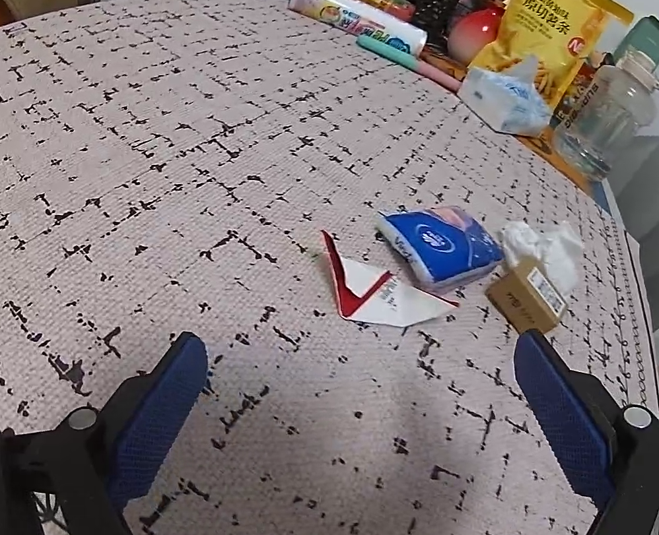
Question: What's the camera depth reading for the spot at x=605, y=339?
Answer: 27.9 cm

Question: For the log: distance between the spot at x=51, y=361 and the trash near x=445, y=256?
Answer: 20.3 cm

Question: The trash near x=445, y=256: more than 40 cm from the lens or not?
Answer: nope

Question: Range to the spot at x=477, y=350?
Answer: 21.7 cm

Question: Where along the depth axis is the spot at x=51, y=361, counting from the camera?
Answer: 12.5 cm

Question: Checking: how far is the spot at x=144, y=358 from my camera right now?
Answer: 14.5 cm

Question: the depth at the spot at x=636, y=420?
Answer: 6.4 cm

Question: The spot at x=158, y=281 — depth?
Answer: 16.8 cm

